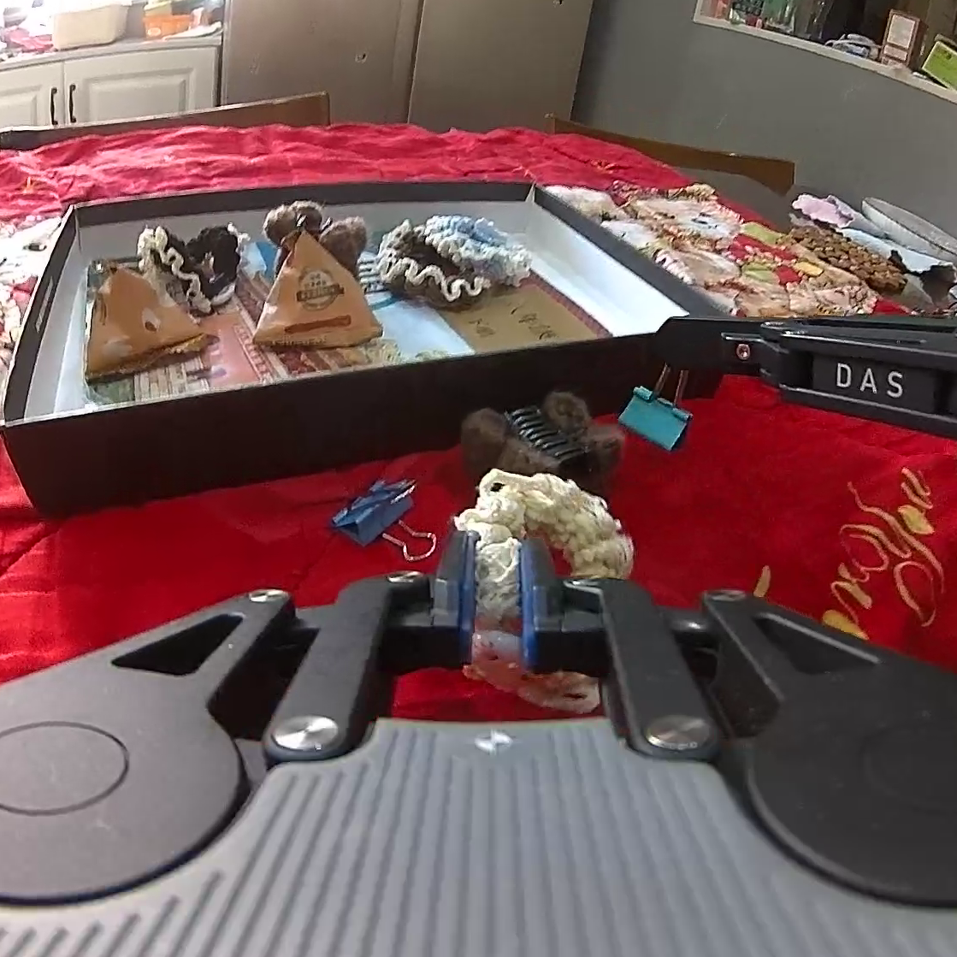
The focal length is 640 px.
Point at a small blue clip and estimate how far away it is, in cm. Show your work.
Position in the image: (656, 417)
Opposite edges: (635, 389), (690, 419)
Size in the image = sqrt((690 - 635)^2 + (419 - 389)^2) = 63 px
Real size: about 2.3 cm
Distance = focal length * real size / size in the image = 640 * 2.3 / 63 = 23.4 cm
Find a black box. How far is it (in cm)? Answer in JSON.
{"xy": [76, 456], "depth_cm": 17.5}
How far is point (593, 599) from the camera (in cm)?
10.2
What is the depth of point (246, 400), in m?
0.196
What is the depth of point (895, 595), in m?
0.208
